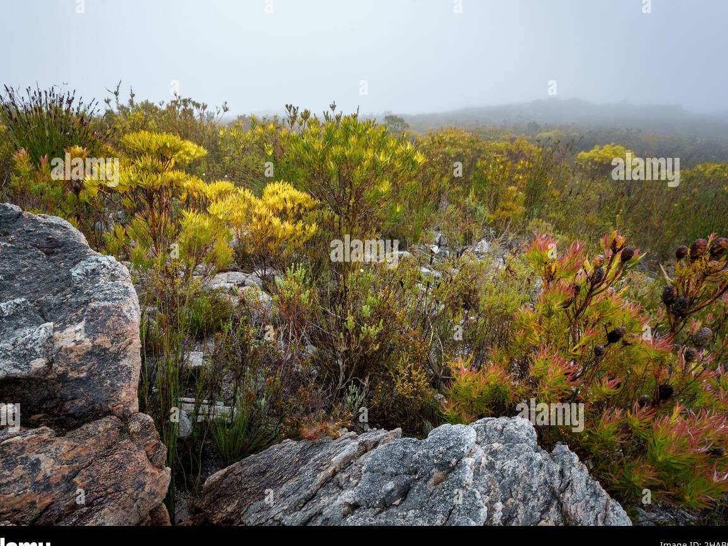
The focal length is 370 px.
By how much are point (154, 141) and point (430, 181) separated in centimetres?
463

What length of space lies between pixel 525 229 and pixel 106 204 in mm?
5898

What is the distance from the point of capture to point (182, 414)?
203 centimetres

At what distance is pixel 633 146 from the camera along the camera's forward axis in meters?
23.6

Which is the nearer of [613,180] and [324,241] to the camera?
[324,241]

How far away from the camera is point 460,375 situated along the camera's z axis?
6.42 ft

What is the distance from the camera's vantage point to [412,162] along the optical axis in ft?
12.9

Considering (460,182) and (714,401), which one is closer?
(714,401)

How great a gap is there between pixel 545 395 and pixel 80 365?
2107 mm

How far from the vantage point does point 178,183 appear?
9.61ft

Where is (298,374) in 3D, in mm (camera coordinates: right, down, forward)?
(-443, 689, 2476)

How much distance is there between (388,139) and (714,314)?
3.19 m

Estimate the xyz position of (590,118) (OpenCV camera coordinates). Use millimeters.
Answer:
(33761, -22985, 55348)

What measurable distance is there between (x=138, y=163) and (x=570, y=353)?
2.97 metres

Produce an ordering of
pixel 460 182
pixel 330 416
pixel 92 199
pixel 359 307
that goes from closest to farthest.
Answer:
pixel 330 416, pixel 359 307, pixel 92 199, pixel 460 182

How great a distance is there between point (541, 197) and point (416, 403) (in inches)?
250

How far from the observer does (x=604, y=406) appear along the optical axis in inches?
76.5

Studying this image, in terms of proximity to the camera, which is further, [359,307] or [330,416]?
[359,307]

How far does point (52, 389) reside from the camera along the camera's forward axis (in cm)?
145

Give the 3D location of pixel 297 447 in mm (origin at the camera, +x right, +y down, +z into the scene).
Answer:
(-345, 913, 1902)

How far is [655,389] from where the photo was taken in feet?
6.41

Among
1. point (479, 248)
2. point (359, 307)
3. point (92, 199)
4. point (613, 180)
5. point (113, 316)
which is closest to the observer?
point (113, 316)

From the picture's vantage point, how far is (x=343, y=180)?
3623mm
